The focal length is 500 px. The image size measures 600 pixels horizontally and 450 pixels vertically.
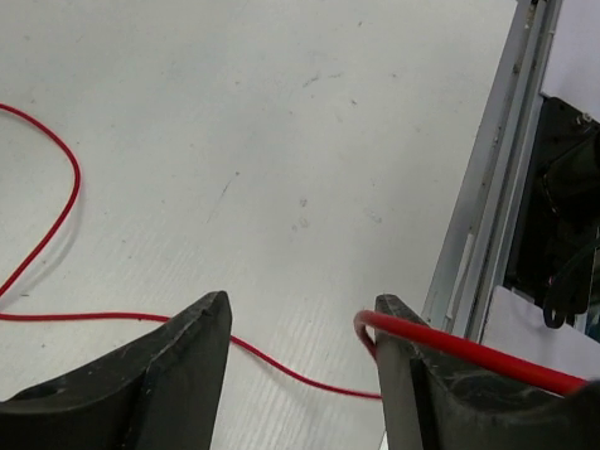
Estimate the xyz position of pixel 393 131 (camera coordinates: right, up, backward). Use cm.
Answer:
(7.3, 7.2, -38.7)

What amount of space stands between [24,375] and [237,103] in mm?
214

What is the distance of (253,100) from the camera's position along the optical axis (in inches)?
14.17

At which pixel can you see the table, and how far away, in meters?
[240, 93], 0.359 meters

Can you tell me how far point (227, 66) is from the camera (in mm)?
365

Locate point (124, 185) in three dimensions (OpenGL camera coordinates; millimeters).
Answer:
(-107, 24, -307)

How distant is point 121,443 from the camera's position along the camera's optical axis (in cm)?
7.2

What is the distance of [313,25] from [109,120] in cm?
18.2

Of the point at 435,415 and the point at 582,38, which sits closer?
the point at 435,415

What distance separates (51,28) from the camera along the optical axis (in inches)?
13.16

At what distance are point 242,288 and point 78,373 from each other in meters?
0.22

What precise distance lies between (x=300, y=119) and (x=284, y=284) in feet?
0.42

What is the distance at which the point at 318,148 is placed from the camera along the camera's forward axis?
36.0 centimetres

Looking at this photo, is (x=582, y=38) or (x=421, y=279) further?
(x=582, y=38)

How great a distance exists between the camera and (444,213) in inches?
14.63

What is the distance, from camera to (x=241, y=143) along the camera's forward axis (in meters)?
0.34

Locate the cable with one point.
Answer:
[467,352]

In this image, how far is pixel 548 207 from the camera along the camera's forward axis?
0.40 m

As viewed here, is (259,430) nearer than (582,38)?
Yes
